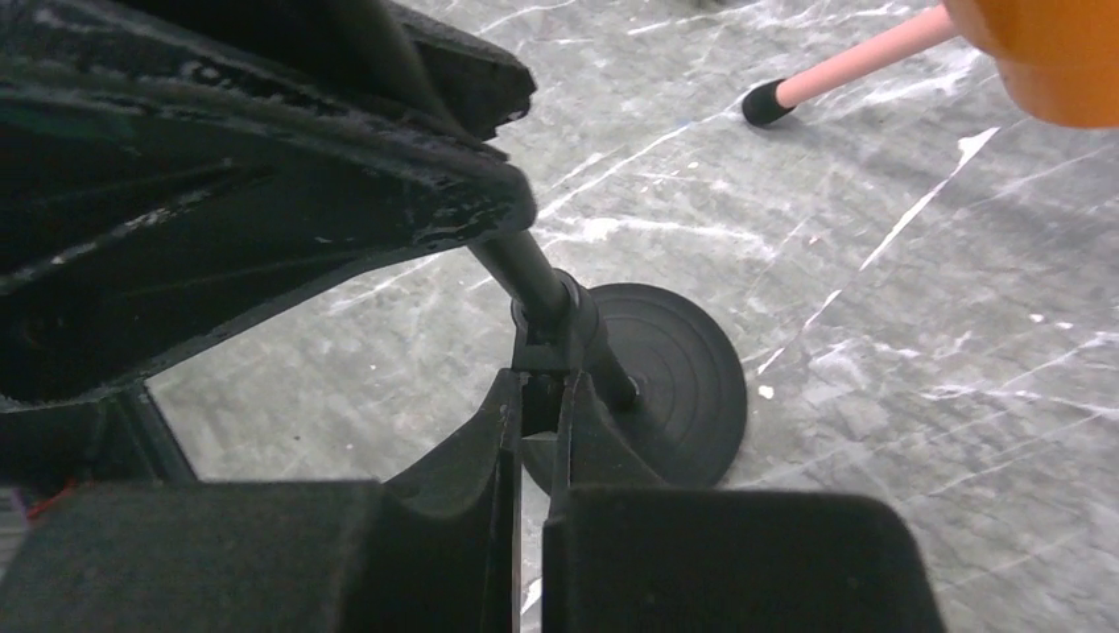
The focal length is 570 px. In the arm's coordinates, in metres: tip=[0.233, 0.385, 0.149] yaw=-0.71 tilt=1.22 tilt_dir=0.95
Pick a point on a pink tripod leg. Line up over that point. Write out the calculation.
Pink tripod leg: pixel (927, 32)
Going straight down, the gripper lands at: (628, 445)
Gap right in the picture ≈ 0.133 m
Gap up in the picture ≈ 0.140 m
Picture right, in the arm's axes = (cos(yaw), sin(yaw)) = (cos(-0.71), sin(-0.71)) = (0.758, -0.652)
Picture up, in the arm's axes = (-sin(yaw), cos(yaw)) = (0.652, 0.758)
Move = gap right × picture right + gap up × picture up = 0.133 × (0.758, -0.652) + 0.140 × (0.652, 0.758) = (0.192, 0.019) m
Goal = tip + move = (0.233, 0.385) + (0.192, 0.019) = (0.425, 0.404) m
Distance to move = √(0.192² + 0.019²) = 0.193 m
Lined up to begin with (within 0.02 m)? 0.193 ≥ 0.02, so no
